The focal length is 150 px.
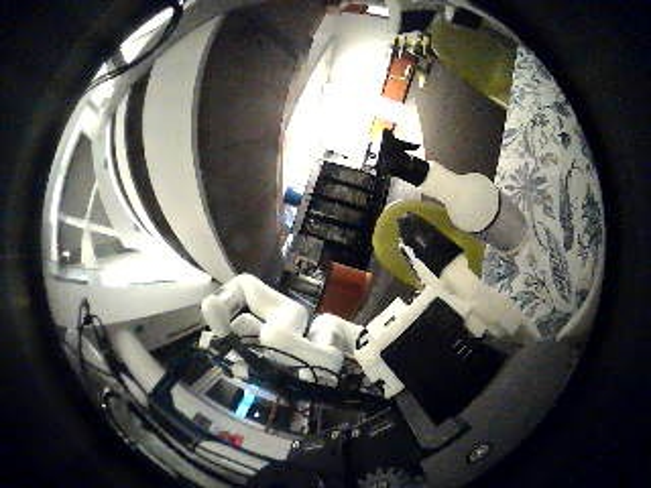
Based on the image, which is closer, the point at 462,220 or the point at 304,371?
the point at 462,220

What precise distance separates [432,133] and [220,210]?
3.510 m

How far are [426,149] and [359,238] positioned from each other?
2519 mm

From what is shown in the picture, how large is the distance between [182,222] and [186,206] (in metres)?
0.549

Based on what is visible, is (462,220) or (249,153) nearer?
(462,220)

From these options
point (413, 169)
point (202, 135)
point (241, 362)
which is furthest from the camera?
point (202, 135)

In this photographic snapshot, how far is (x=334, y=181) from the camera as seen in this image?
3.780m

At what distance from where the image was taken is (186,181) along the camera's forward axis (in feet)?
4.013

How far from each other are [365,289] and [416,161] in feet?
9.401

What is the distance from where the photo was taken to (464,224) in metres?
0.155

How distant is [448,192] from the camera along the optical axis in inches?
5.68

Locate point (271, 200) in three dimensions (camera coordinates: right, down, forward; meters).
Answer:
(-1.062, -0.827, 3.042)

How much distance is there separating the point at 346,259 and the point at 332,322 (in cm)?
368.6

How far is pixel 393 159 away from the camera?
5.77 inches

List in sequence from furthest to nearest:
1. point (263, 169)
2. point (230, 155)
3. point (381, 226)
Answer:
point (263, 169) → point (230, 155) → point (381, 226)

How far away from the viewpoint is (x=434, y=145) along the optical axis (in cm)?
185.7

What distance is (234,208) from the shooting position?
206.2 cm

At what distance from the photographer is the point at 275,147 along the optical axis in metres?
2.404

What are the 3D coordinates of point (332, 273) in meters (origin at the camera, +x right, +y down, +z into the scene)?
(0.168, 0.596, 2.751)

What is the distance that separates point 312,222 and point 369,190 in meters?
1.678

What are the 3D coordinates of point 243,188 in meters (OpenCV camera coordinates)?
(-1.186, -0.777, 2.071)

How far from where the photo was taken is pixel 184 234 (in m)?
2.102

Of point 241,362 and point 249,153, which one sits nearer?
point 241,362
